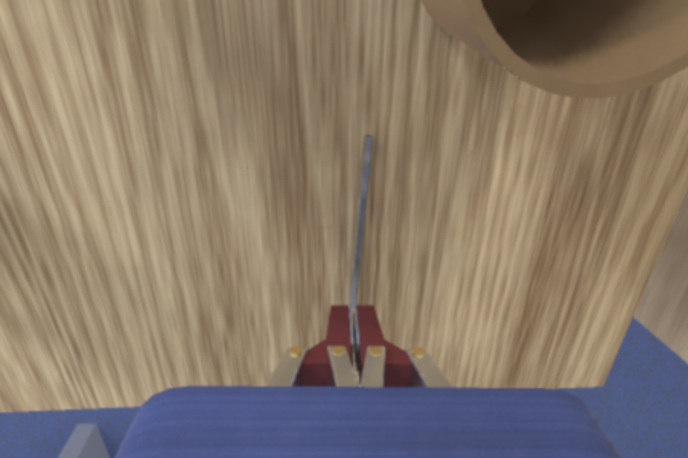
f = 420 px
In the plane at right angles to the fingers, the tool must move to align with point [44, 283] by 5.5 inches to the left and 0.3 inches up.
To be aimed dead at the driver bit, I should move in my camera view up.
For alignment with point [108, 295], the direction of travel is left.
